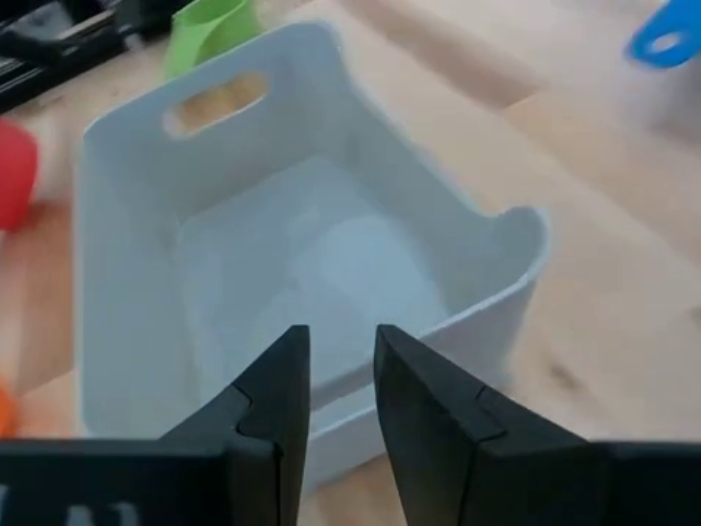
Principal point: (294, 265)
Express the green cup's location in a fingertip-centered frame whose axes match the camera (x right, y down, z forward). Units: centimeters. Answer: (-8.3, -22.4, 28.4)
